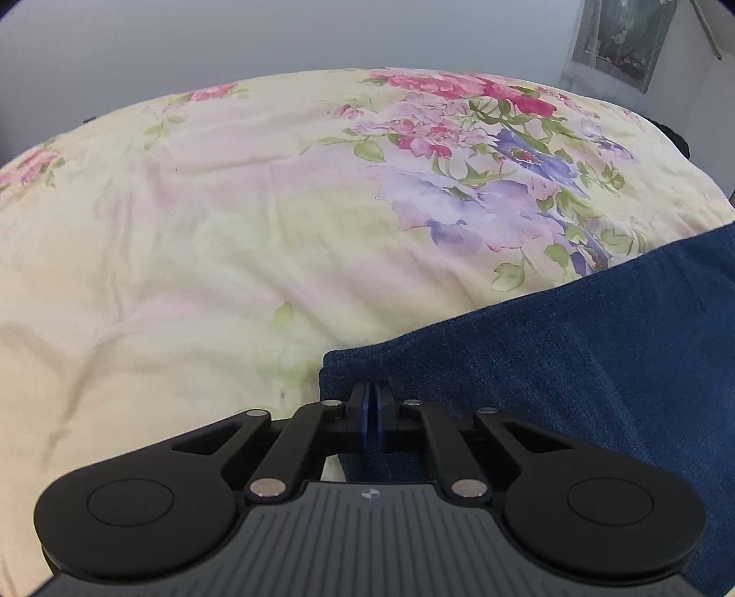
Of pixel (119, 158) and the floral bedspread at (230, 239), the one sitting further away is pixel (119, 158).
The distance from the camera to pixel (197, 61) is 105 cm.
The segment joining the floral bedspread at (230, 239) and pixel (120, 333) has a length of 9 cm.
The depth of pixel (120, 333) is 16 cm.
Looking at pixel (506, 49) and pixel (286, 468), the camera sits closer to pixel (286, 468).
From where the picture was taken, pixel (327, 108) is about 33 cm away.
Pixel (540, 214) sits 25 cm from the camera.
